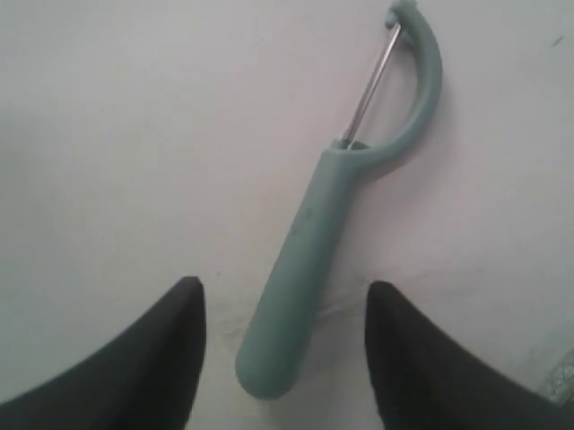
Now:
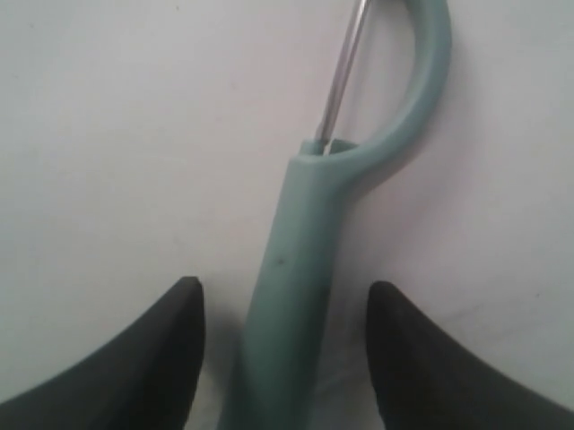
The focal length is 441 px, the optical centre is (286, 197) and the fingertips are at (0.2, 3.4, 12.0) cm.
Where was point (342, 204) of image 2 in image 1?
[355, 185]
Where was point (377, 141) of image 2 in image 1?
[385, 144]
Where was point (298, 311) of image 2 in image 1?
[316, 250]
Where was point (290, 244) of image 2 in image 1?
[317, 205]
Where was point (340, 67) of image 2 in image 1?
[365, 92]
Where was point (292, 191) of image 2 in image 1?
[323, 170]
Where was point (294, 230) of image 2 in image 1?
[321, 196]
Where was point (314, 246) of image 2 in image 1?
[333, 209]
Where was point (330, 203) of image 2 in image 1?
[347, 182]
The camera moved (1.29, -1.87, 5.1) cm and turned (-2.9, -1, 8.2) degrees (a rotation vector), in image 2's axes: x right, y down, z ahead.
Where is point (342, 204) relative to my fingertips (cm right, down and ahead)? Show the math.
In image 1: (355, 185)
Lens distortion: small
With the camera's turn undone = (355, 185) rotated by (2.9, 1, -8.2) degrees = (359, 152)
Parallax in y = 152 - 204 = -52 px
Pixels from centre = 152 - 197 = -45 px
Depth = (focal length * move down - pixels from centre * move ahead) / parallax = (441 * (-1.87) - (-45) * 5.1) / (-52) = (-824.67 - (-229.5)) / (-52) = -595.17 / (-52) = 11.4 cm
Right of the camera = (x - centre x) * depth / focal length = (342 - 286) * 11.4 / 441 = 1.4 cm
Down from the camera = (y - centre y) * depth / focal length = (204 - 197) * 11.4 / 441 = 0.2 cm
Offset = (right, down, depth) - fingertips = (1.4, 0.2, 11.4) - (0.2, 3.4, 12.0) = (1.2, -3.2, -0.6) cm
Between the fingers? no
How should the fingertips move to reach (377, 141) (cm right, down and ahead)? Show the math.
In image 1: (385, 144)
Lens distortion: small
With the camera's turn undone = (385, 144) rotated by (2.9, 1, -8.2) degrees = (384, 107)
Parallax in y = 107 - 141 = -34 px
Pixels from centre = 107 - 197 = -90 px
Depth = (focal length * move down - pixels from centre * move ahead) / parallax = (441 * (-1.87) - (-90) * 5.1) / (-34) = (-824.67 - (-459)) / (-34) = -365.67 / (-34) = 10.8 cm
Right of the camera = (x - centre x) * depth / focal length = (377 - 286) * 10.8 / 441 = 2.2 cm
Down from the camera = (y - centre y) * depth / focal length = (141 - 197) * 10.8 / 441 = -1.4 cm
Offset = (right, down, depth) - fingertips = (2.2, -1.4, 10.8) - (0.2, 3.4, 12.0) = (2.0, -4.8, -1.2) cm
Between the fingers? no
